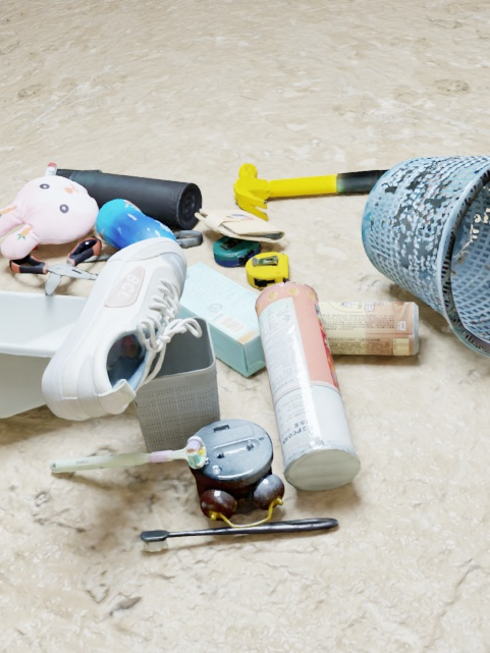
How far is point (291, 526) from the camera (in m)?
0.847
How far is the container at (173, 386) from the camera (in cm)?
95.5
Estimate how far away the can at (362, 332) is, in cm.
102.9
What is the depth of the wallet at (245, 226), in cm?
126.0
